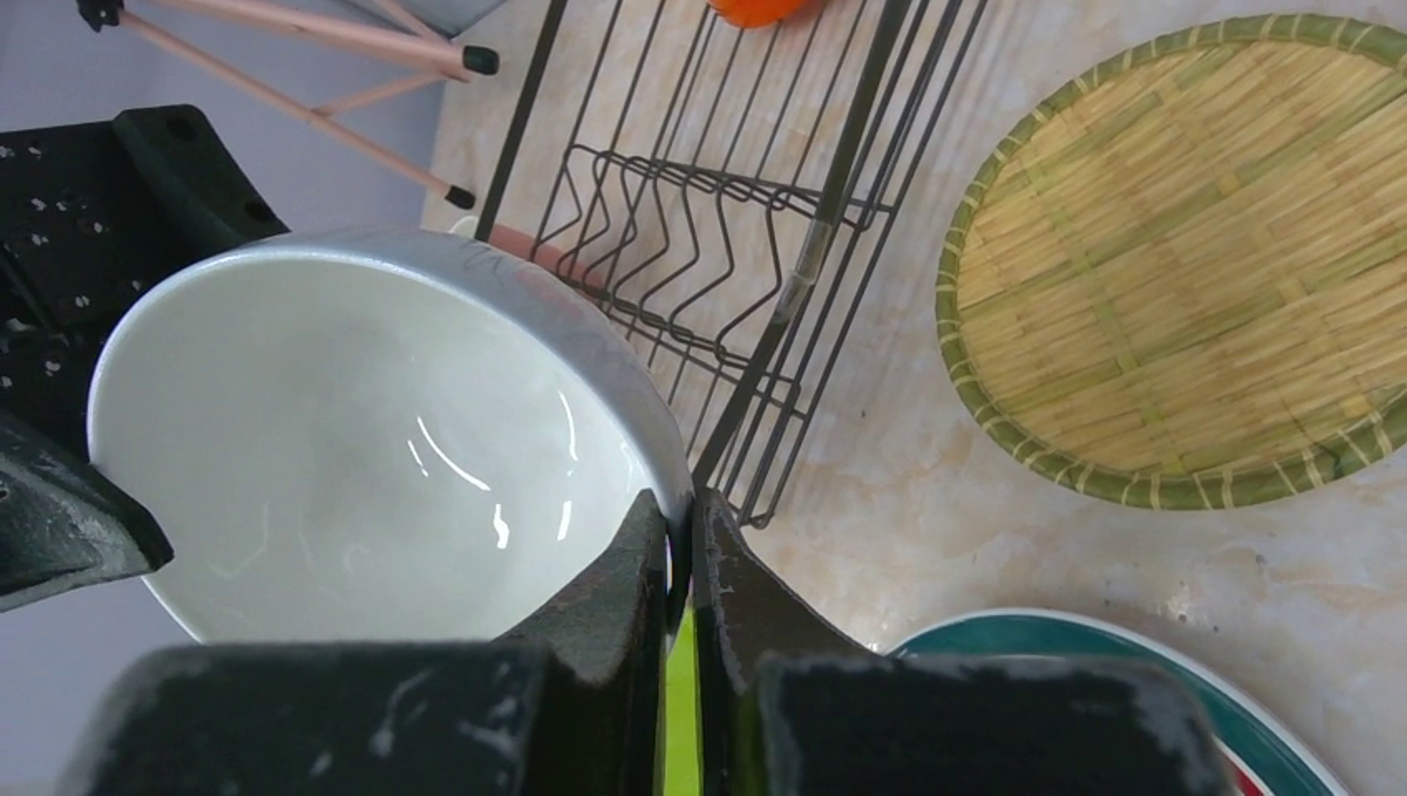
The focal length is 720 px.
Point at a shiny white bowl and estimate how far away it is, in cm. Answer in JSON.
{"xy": [384, 430], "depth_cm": 17.1}
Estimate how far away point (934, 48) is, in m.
0.368
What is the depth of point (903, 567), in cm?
33.8
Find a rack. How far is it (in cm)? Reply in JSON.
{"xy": [676, 206], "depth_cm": 49.7}
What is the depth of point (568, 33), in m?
0.645
